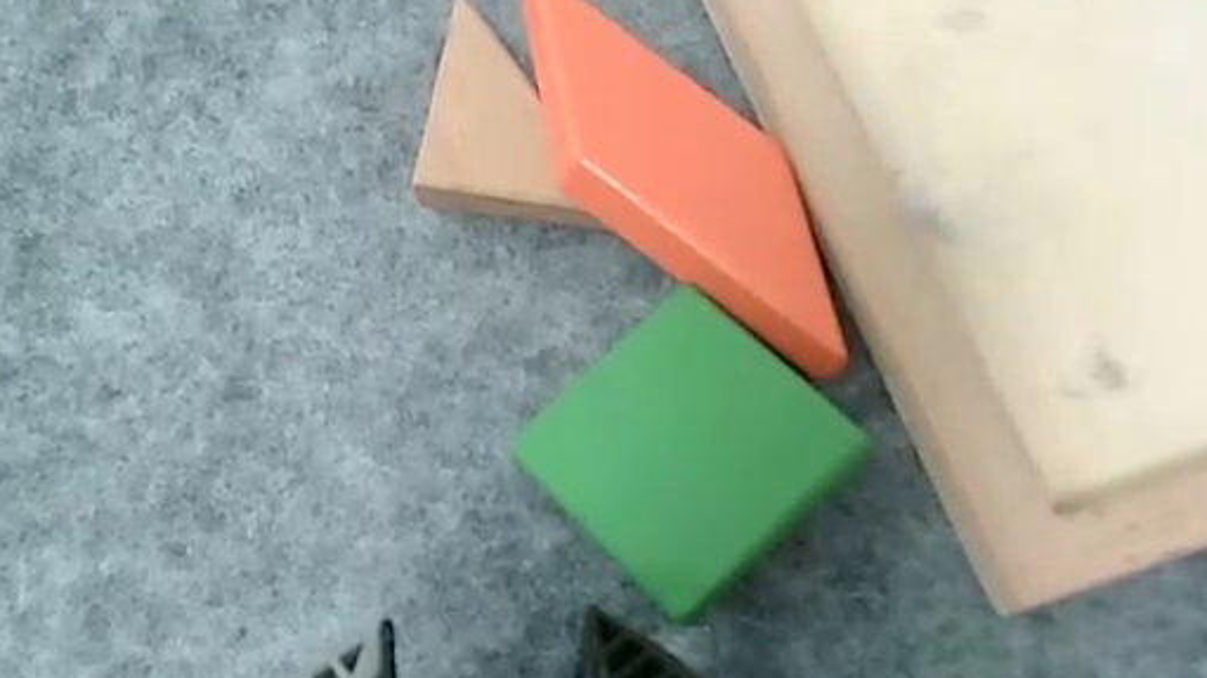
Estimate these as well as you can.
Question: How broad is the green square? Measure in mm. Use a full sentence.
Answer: The green square is roughly 33 mm across.

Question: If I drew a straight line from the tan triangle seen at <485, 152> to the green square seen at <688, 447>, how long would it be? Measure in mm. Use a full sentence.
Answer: distance from the tan triangle seen at <485, 152> to the green square seen at <688, 447> is roughly 53 mm

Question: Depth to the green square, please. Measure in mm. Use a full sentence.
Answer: The distance between the lens and the green square is 135 mm.

